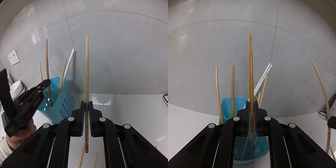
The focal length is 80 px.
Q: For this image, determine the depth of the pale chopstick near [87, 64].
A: Maybe 5.5 inches.
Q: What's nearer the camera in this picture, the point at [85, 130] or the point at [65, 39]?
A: It's the point at [85, 130].
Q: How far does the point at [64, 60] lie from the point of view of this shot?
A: The point at [64, 60] sits about 11.7 inches away.
